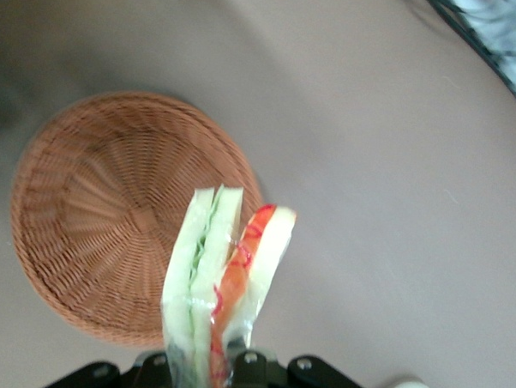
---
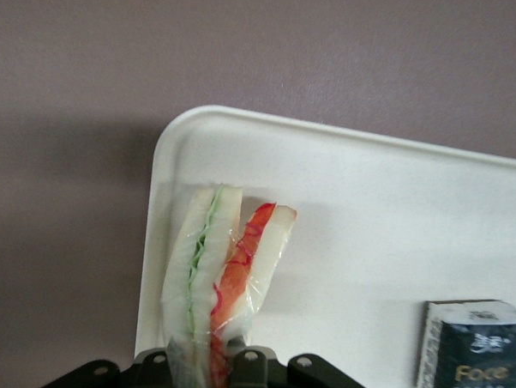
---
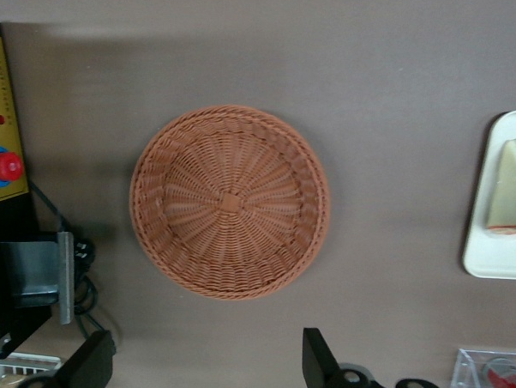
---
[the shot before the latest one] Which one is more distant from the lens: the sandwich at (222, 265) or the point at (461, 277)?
The point at (461, 277).

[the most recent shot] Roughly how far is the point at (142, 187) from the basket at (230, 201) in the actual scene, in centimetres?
About 13.3 cm.

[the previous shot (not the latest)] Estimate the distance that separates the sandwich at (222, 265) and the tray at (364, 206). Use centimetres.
About 10.2 cm.

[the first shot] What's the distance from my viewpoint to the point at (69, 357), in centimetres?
About 45.1 cm.

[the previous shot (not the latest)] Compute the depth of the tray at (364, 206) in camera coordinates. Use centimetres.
About 20.2 cm.

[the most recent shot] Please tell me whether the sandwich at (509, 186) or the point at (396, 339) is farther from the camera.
The point at (396, 339).

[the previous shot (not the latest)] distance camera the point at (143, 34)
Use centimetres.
About 18.3 cm.

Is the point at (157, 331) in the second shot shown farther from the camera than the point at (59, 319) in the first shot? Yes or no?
No.

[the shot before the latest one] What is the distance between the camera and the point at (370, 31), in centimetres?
About 18.5 cm.

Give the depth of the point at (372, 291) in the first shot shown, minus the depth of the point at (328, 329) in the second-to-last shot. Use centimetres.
21.5 cm.

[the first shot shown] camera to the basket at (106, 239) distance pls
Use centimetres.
About 41.6 cm.

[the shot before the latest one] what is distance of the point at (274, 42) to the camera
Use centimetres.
About 18.5 cm.

